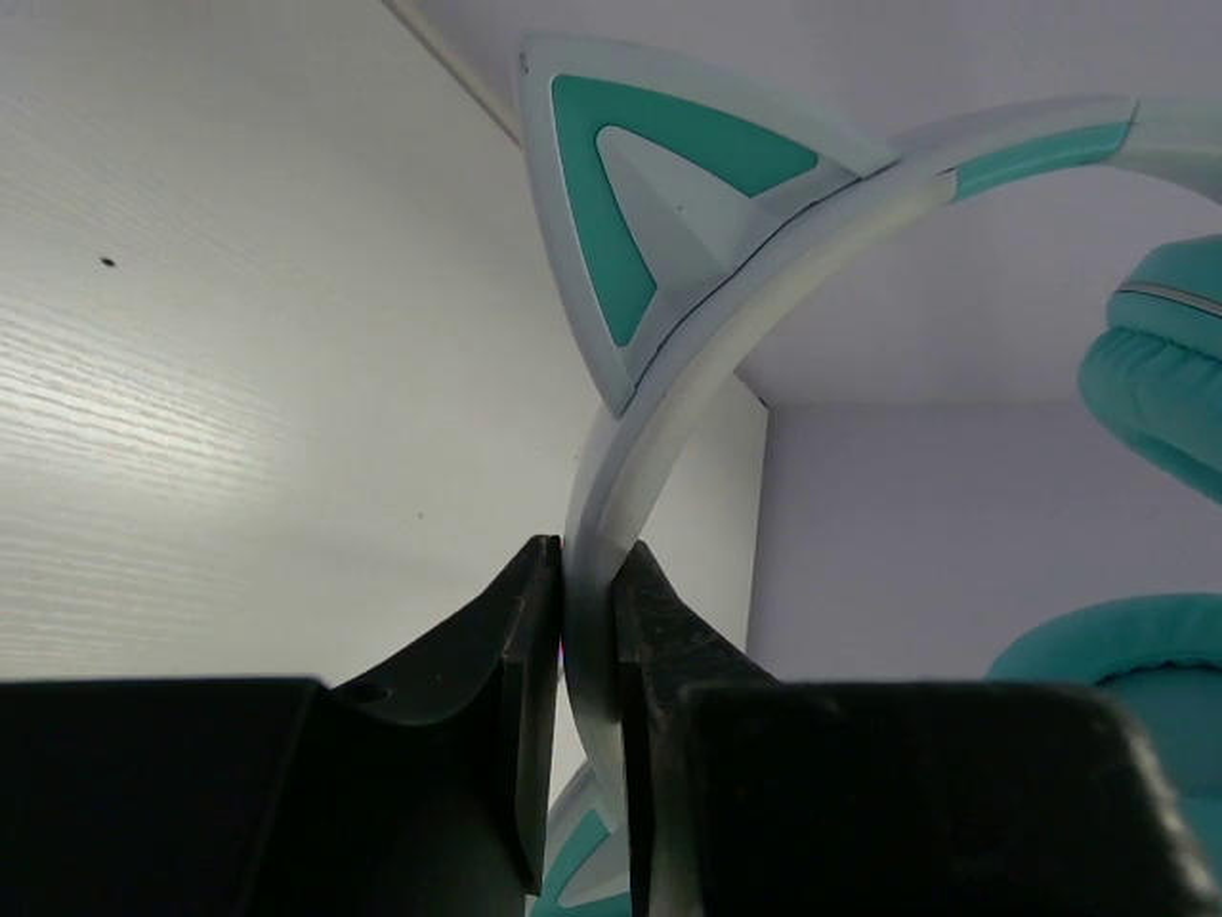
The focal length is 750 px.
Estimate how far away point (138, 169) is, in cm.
30.4
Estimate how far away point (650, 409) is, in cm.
11.2
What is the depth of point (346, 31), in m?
0.397
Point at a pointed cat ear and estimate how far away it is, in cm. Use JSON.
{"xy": [669, 163], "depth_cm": 10.2}
